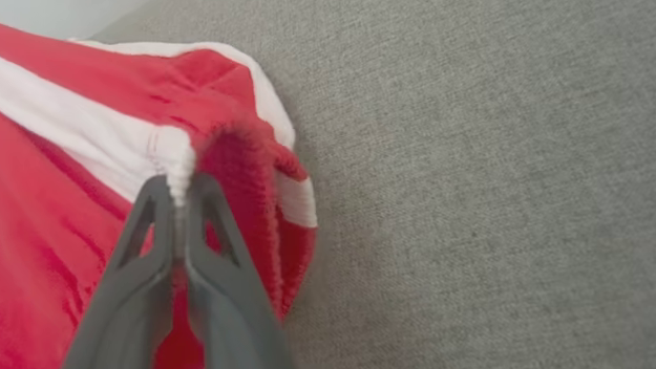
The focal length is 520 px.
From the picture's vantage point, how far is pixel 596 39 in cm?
17.4

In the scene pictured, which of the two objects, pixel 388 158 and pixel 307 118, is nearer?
pixel 388 158

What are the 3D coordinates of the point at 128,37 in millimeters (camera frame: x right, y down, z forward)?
(-138, -105, 339)

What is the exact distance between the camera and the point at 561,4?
18.7 cm

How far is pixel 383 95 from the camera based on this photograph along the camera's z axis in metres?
0.20

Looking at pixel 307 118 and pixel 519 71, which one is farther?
pixel 307 118

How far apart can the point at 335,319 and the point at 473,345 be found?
0.04 meters

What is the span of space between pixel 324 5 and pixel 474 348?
0.17 m

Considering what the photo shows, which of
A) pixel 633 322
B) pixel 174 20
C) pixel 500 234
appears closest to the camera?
pixel 633 322

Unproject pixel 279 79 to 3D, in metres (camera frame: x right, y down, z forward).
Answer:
(-0.021, -0.047, 0.227)

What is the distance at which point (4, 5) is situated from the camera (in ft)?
1.68

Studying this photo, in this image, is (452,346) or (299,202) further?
(299,202)

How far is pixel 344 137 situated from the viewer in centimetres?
19.3

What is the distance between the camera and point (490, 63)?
0.18 m

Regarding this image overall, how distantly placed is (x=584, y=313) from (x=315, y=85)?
123 millimetres

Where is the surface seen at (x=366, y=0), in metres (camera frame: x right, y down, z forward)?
(0.016, -0.080, 0.231)

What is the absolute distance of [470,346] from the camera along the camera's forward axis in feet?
0.47

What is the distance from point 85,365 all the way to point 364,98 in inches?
6.11

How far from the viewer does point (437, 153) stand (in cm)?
17.4

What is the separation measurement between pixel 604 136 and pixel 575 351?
5.9cm

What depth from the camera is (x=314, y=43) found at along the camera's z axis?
0.23 metres

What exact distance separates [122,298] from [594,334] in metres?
0.11

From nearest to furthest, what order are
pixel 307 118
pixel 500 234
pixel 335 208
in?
1. pixel 500 234
2. pixel 335 208
3. pixel 307 118
